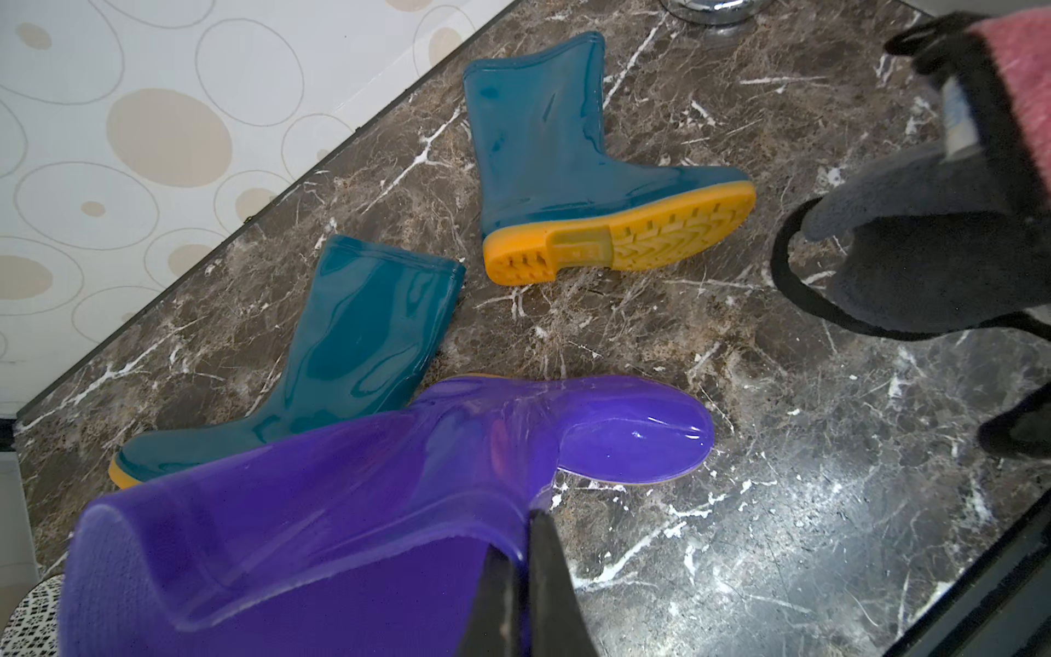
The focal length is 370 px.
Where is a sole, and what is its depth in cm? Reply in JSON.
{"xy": [644, 238], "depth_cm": 31.8}
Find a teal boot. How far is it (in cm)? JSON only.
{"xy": [381, 302], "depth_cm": 38.2}
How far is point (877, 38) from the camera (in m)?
0.396
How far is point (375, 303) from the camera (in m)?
0.382
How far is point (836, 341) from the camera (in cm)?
32.6
